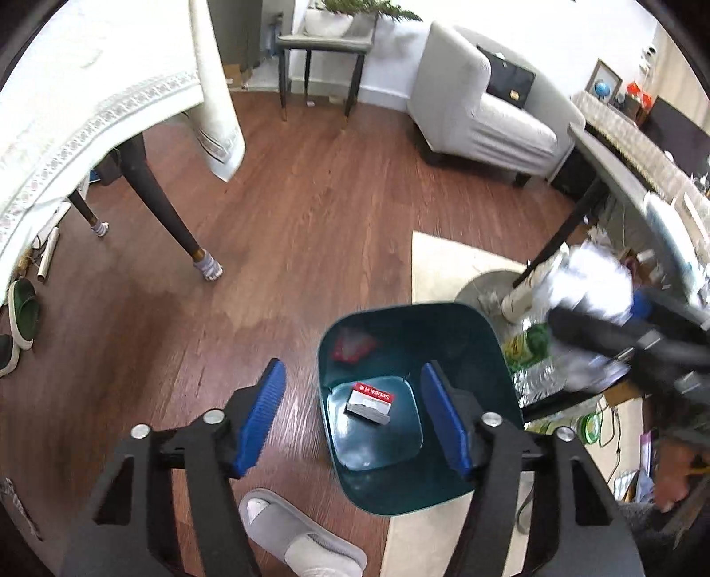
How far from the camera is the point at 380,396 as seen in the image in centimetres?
46.8

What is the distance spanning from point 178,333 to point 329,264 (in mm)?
407

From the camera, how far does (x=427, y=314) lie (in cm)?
33.9

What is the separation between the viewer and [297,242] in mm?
704

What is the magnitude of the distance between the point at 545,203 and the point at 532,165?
28.6 centimetres

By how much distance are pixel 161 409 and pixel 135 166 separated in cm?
46.6

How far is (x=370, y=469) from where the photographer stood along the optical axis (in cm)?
44.1

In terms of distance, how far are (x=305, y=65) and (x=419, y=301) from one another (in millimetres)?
1422

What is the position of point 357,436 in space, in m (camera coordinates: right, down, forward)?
(0.009, 0.271, 0.468)

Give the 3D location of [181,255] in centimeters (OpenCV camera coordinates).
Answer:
(-46.3, -10.4, 62.8)

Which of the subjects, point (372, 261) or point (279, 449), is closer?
point (279, 449)

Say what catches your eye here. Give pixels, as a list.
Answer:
- red wrapper [352,346]

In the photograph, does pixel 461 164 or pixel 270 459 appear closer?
pixel 270 459

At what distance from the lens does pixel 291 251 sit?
68.5 cm

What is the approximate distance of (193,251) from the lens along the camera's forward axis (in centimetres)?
51.3

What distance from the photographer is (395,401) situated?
51.9 cm

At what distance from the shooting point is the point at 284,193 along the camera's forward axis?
0.802 meters
